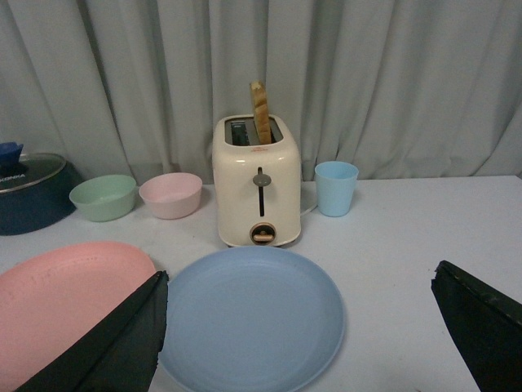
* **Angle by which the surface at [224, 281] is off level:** 5°
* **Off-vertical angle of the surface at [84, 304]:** 89°
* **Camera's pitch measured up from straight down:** 61°
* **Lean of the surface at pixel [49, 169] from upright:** 85°
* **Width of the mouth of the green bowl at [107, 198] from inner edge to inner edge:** 0.112m
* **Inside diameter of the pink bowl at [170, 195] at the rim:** 0.114m
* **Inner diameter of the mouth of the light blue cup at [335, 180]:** 0.073m
